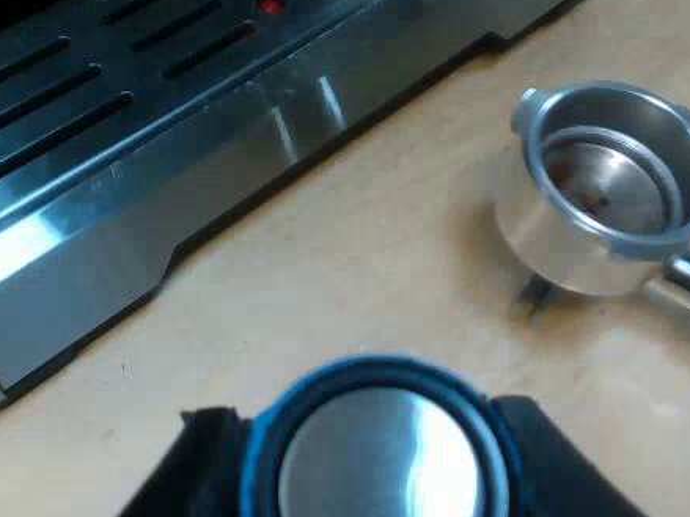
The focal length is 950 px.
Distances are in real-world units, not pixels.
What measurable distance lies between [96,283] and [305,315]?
0.07 m

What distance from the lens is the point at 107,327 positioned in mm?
308

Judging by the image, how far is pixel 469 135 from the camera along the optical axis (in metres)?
0.37

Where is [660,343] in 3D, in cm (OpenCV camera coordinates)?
(10.5, 2.8, 32.1)

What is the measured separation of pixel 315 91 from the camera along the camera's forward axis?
1.015 ft

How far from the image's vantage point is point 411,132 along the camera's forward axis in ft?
1.20

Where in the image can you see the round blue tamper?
(389, 489)

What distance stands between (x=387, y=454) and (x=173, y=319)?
23.5cm

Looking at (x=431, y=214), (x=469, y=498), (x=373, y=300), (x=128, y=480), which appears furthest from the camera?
(x=431, y=214)

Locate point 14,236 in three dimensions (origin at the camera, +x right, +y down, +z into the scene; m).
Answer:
(-0.090, -0.006, 0.259)

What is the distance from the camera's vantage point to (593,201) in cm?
29.5

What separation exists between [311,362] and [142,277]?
0.06 meters

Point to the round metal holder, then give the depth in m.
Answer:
(605,186), 0.298 m

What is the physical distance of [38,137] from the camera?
0.28 meters

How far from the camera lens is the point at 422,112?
0.37 meters

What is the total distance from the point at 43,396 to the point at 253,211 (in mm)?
96

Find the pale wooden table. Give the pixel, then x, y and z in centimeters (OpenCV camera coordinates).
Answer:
(338, 288), at (-0.2, 1.0, 32.4)

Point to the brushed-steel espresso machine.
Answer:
(212,84)

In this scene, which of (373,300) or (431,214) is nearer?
(373,300)

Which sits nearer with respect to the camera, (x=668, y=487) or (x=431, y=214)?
(x=668, y=487)

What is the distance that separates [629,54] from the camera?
1.311 feet
